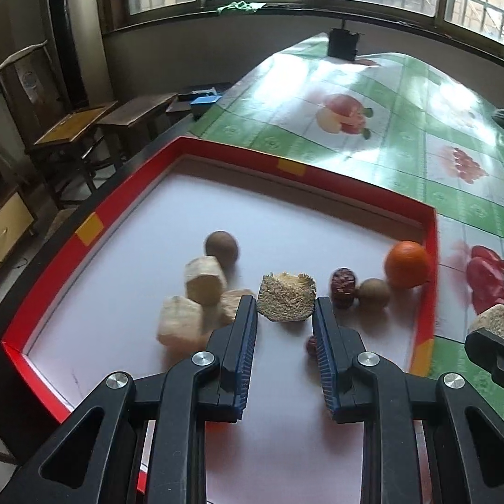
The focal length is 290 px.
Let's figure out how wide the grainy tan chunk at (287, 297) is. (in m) 0.024
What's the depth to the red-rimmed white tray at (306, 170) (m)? 0.249
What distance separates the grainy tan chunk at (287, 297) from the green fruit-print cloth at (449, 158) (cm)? 34.1
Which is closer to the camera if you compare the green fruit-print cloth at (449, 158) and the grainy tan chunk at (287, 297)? grainy tan chunk
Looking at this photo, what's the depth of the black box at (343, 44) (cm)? 44.0
